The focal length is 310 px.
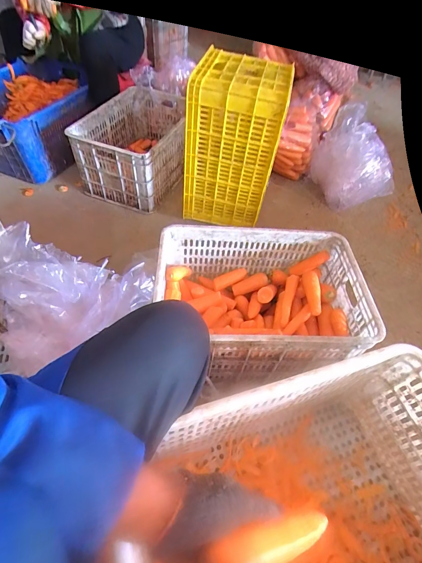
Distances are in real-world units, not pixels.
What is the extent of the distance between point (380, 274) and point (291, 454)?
0.79m

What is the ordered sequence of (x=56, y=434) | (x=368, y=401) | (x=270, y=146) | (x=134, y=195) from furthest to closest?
(x=134, y=195)
(x=270, y=146)
(x=368, y=401)
(x=56, y=434)

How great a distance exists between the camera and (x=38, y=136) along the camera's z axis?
1267mm

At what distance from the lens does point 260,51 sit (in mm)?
1440

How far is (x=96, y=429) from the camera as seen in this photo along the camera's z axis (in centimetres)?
30.1

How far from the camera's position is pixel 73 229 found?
134.9 centimetres

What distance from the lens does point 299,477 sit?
0.71 metres

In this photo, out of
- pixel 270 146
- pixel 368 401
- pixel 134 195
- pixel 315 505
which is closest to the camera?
pixel 315 505

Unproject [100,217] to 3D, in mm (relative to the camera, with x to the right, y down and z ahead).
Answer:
(-477, -276, 1324)

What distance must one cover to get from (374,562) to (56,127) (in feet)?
5.66

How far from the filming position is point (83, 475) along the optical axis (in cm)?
27.0

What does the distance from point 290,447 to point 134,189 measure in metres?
1.03

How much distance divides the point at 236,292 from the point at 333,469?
0.52 metres

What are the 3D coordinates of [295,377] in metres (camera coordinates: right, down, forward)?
(0.151, 0.172, 0.549)

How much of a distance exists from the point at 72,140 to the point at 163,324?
1.04m

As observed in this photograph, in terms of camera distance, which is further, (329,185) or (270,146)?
(329,185)

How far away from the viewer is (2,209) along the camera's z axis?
53.41 inches

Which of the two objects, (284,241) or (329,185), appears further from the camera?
(329,185)

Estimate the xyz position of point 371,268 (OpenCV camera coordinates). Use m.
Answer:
(0.640, -0.053, 1.226)

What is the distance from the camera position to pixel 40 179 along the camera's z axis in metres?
1.37

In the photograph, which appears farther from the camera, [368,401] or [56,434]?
[368,401]

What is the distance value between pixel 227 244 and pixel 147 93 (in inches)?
35.49

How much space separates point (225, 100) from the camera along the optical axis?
2.823 ft
